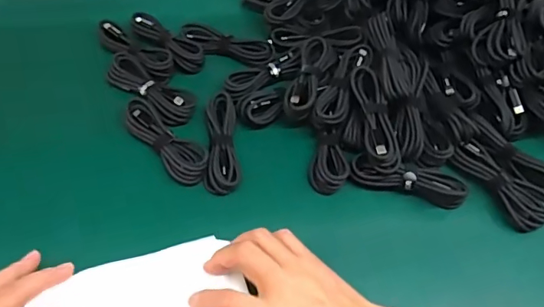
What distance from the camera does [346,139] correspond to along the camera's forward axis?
47.6cm

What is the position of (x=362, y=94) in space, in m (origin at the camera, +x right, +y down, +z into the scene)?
(0.090, -0.060, 0.478)

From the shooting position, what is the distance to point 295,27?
55.4cm

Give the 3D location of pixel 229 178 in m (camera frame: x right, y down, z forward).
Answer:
(-0.041, 0.024, 0.440)

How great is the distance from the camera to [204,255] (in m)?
0.39

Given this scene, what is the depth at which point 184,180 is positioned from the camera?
17.50 inches

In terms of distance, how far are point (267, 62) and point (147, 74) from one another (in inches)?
5.39

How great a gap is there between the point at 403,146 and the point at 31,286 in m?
0.36

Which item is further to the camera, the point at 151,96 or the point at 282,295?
the point at 151,96

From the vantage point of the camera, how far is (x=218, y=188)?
438 millimetres

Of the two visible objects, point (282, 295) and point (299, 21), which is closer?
point (282, 295)

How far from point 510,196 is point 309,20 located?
29.0 cm

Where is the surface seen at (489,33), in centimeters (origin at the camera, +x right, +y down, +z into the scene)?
(22.9, -12.8, 51.3)

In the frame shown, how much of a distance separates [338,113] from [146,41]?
0.23m

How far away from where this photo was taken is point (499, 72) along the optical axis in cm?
52.1

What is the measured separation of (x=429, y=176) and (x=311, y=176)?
0.368 ft

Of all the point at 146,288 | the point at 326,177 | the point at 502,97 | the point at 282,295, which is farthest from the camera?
the point at 502,97

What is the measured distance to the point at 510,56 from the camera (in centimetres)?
49.4

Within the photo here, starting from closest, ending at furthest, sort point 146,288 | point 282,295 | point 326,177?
point 282,295 → point 146,288 → point 326,177

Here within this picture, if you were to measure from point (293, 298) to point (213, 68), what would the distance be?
0.976 ft

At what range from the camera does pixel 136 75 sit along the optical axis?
0.49 meters

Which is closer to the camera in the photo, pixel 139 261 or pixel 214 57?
pixel 139 261

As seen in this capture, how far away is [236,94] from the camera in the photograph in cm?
49.2
